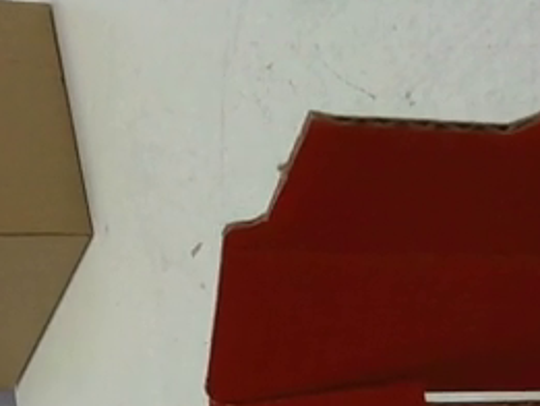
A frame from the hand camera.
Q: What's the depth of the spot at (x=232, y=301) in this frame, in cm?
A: approximately 9.7 centimetres
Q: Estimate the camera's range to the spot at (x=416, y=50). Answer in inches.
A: approximately 9.0 inches
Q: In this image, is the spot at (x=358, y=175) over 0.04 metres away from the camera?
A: yep
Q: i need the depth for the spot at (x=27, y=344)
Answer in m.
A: approximately 0.594 metres
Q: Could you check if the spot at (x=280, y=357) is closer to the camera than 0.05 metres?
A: nope
